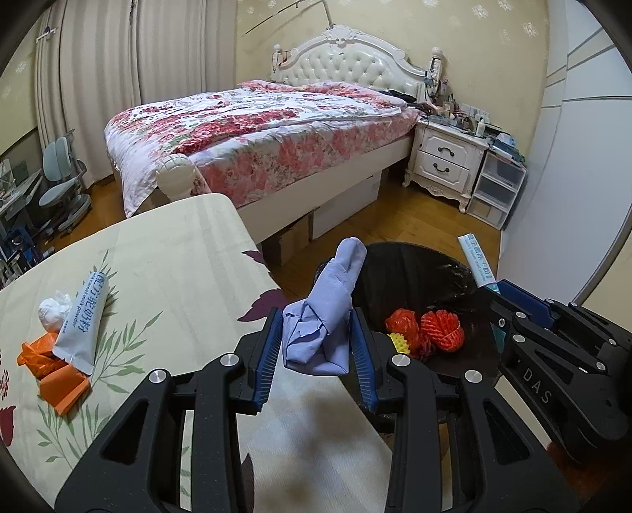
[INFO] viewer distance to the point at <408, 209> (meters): 1.553
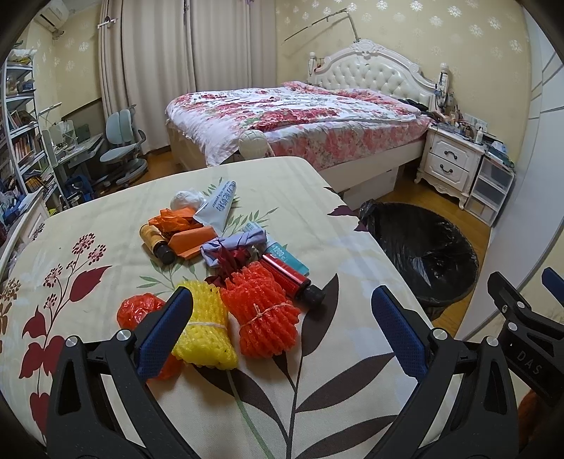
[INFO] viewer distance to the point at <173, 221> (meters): 0.236
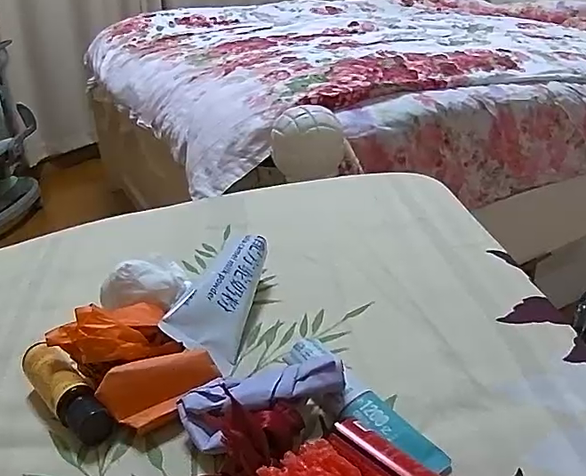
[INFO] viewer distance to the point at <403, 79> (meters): 0.839
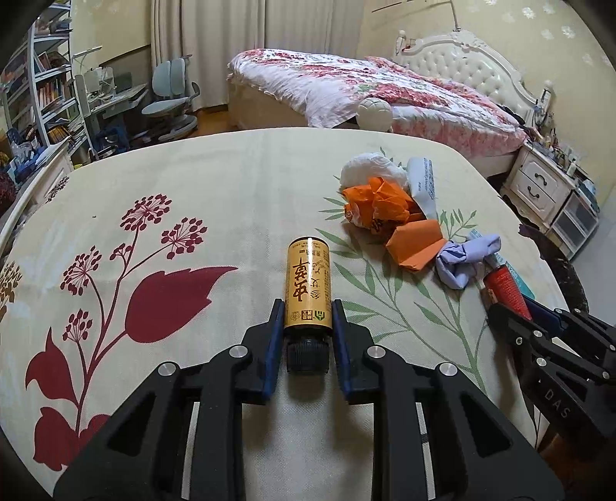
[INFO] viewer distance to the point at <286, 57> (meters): 1.448
